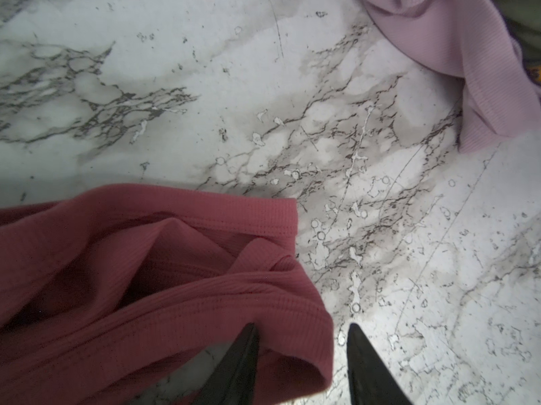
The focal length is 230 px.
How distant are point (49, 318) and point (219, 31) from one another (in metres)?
0.171

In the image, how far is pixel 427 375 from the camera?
0.129 meters

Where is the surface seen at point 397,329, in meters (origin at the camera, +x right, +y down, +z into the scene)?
(0.081, 0.076, 0.133)

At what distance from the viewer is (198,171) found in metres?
0.145

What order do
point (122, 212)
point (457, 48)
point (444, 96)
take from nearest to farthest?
1. point (122, 212)
2. point (457, 48)
3. point (444, 96)

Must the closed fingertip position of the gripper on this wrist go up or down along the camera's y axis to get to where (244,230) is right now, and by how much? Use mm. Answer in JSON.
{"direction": "up", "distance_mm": 39}

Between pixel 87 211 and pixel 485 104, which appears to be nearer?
pixel 87 211

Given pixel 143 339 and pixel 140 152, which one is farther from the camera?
pixel 140 152

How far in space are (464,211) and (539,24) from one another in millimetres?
116

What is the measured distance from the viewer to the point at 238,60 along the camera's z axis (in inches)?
6.28

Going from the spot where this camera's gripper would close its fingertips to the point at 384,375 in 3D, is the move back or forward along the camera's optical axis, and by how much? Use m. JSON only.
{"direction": "back", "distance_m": 0.031}

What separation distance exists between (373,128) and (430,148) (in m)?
0.047

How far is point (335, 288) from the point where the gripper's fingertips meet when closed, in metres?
0.053

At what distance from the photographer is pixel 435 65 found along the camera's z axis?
0.157m

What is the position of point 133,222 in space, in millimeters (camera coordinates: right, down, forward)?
(-66, 9, 121)

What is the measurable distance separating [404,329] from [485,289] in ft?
0.226

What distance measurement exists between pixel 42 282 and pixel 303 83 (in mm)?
163

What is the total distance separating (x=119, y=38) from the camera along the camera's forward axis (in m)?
0.157

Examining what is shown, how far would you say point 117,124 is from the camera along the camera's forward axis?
0.148 metres

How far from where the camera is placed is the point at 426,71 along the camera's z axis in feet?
0.547

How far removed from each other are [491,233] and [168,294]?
21.1 centimetres

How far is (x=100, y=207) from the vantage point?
112 mm

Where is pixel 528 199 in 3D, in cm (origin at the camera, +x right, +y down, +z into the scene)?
(20.4, -0.3, 15.3)

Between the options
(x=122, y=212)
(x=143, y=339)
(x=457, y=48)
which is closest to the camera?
(x=143, y=339)

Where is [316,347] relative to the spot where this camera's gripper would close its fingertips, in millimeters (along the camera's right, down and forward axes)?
(5, -4, -12)

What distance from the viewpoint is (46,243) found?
9.5 centimetres

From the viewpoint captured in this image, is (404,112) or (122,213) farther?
(404,112)
